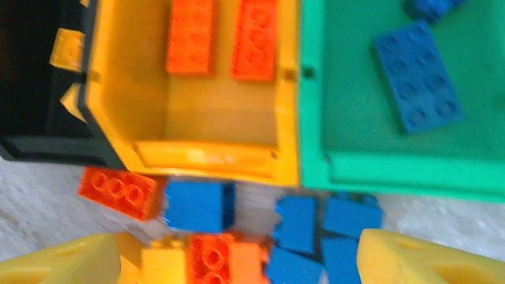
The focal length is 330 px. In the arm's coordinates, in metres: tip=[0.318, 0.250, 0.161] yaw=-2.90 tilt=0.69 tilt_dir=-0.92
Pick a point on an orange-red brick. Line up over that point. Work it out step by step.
Orange-red brick: at (218, 275)
Spot straight below the gripper: (297, 212)
Offset right in the image ≈ -0.056 m
Offset up in the image ≈ -0.042 m
Image right, in the arm's axes = (cos(yaw), sin(yaw)) = (cos(-2.90), sin(-2.90)) = (-0.971, -0.239)
Image up, in the arm's axes = (-sin(yaw), cos(yaw)) = (0.239, -0.971)
Move = offset right * image right + offset up * image up = -0.056 * (-0.971, -0.239) + (-0.042) * (0.239, -0.971) = (0.044, 0.054) m
New position = tip + move = (0.318, 0.250) + (0.044, 0.054) = (0.362, 0.304) m
Distance to move = sqrt(0.044^2 + 0.054^2) = 0.070 m
Lined up before the move (within 0.02 m)? 0.070 >= 0.02, so no
